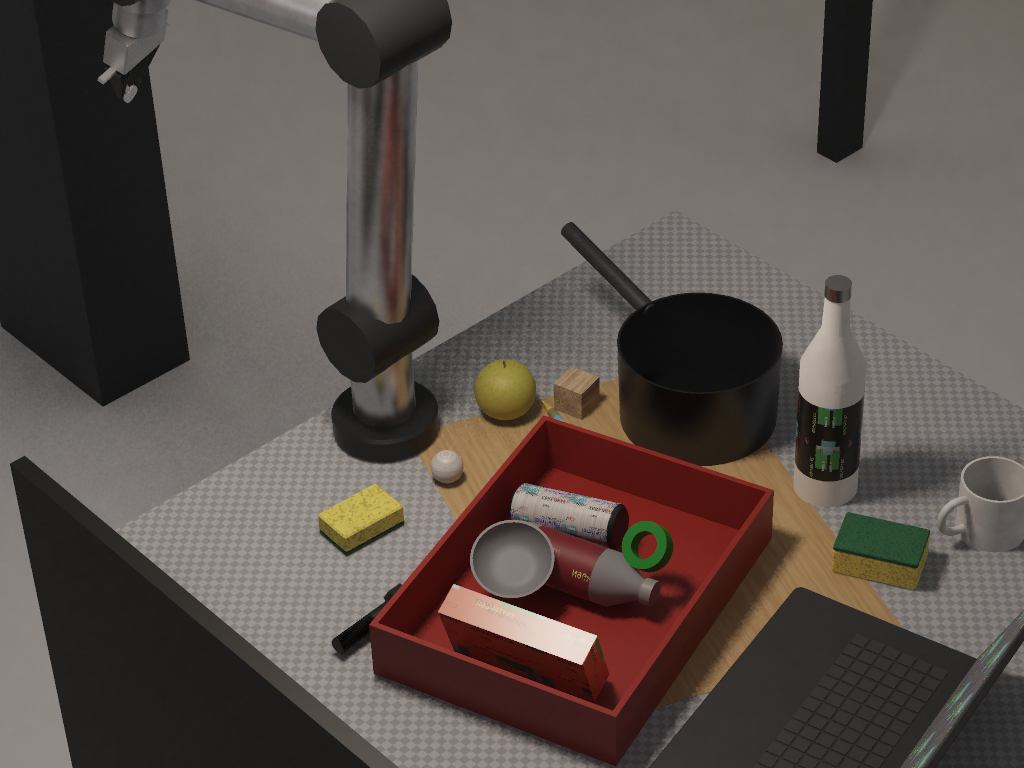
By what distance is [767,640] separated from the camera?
2738 mm

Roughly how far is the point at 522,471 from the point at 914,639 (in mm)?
507

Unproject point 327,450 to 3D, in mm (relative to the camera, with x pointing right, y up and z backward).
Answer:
(-226, -81, -3034)

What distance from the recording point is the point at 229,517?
9.656ft

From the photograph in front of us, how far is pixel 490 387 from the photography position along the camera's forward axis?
3.03m

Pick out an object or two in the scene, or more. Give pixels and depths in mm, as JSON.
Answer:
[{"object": "bottle", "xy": [596, 572], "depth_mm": 2764}, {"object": "mug", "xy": [988, 505], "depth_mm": 2815}]

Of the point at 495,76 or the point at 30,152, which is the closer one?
the point at 30,152

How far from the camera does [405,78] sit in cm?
267.6

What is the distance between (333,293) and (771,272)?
5.405ft

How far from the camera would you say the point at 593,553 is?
277.7cm

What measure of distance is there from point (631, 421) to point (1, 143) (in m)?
1.76

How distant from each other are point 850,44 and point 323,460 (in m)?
2.24

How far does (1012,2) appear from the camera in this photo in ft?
18.27

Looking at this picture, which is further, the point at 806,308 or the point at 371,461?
the point at 806,308

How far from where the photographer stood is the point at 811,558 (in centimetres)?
285.7

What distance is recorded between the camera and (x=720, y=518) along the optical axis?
2.90 meters

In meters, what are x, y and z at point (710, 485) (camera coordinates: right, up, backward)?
(0.230, -0.118, -2.875)
